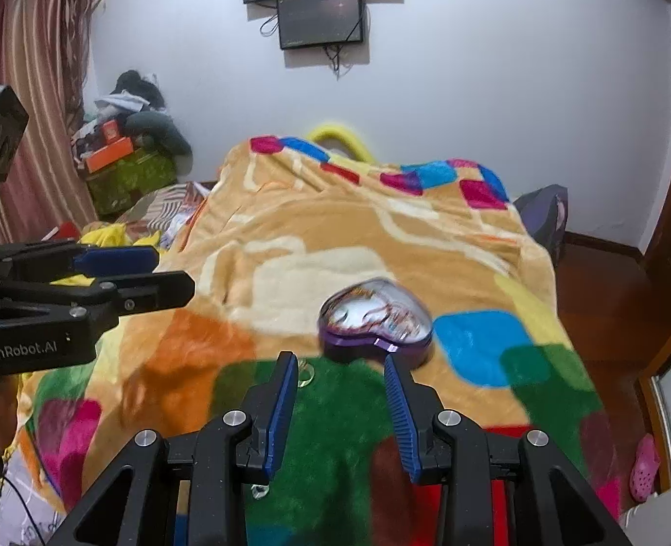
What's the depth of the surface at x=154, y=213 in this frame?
Maybe 100.8 centimetres.
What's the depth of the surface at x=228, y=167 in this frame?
Maybe 75.5 centimetres.
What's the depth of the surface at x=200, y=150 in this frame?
Maybe 157.4 centimetres.
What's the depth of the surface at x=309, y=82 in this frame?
Maybe 124.2 centimetres.
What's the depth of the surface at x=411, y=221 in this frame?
Maybe 43.9 centimetres.
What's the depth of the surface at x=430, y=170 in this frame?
Maybe 73.4 centimetres.
